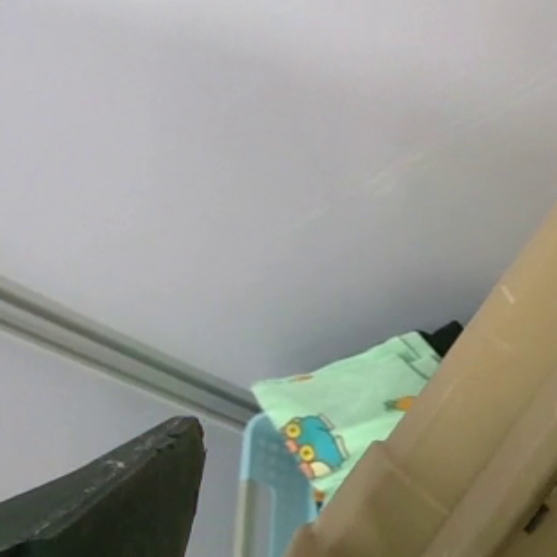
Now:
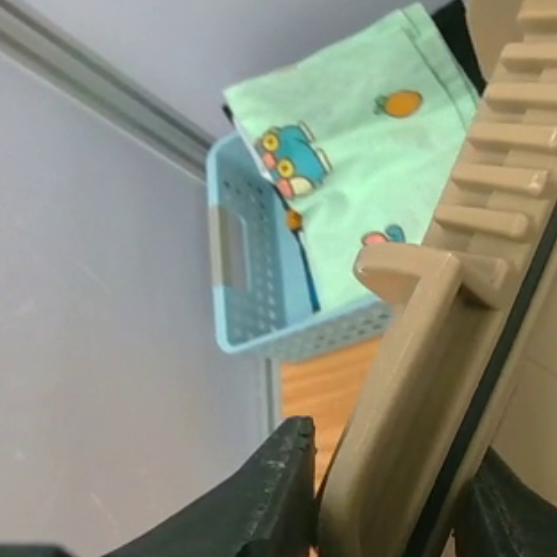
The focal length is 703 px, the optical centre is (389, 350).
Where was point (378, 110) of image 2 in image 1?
[389, 408]
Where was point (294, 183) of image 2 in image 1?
[314, 466]
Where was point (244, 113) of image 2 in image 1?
[269, 406]
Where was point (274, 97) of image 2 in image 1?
[295, 396]
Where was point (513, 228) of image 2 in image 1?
out of view
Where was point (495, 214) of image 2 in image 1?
out of view
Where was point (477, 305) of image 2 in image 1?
out of view
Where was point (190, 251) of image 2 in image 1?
[229, 509]
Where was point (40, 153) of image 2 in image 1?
[91, 443]
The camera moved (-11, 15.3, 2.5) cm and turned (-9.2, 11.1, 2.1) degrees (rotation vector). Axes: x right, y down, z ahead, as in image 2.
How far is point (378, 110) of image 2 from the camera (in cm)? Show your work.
Match in image 1: (389, 408)
Lens distortion: small
With the camera's turn undone = (389, 408) rotated by (9.2, -11.1, -2.1) degrees = (251, 297)
Parallax in y = 297 - 110 = 187 px
Pixels from centre = 297 - 350 = -53 px
Depth = (focal length * move down - pixels from centre * move ahead) / parallax = (703 * 15.3 - (-53) * 2.5) / 187 = (10755.9 - (-132.5)) / 187 = 10888.4 / 187 = 58.2 cm
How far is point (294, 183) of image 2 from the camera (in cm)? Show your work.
Match in image 1: (314, 466)
Lens distortion: small
With the camera's turn undone = (314, 466) rotated by (9.2, -11.1, -2.1) degrees = (176, 359)
Parallax in y = 359 - 183 = 176 px
Pixels from centre = 359 - 350 = 9 px
Depth = (focal length * move down - pixels from centre * move ahead) / parallax = (703 * 15.3 - 9 * 2.5) / 176 = (10755.9 - 22.5) / 176 = 10733.4 / 176 = 61.0 cm
